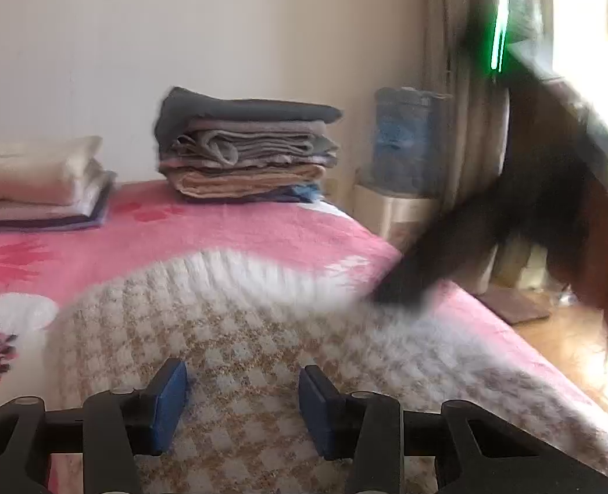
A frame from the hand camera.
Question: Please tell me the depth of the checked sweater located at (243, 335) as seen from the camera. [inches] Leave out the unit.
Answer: 5.8

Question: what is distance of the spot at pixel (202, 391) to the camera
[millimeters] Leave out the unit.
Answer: 129

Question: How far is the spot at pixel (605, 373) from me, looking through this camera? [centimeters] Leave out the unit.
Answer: 116.9

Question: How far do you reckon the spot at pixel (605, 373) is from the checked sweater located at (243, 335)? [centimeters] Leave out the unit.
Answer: 151.9

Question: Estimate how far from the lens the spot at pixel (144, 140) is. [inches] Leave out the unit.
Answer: 55.1

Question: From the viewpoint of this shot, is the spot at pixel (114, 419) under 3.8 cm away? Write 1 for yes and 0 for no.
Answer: 0

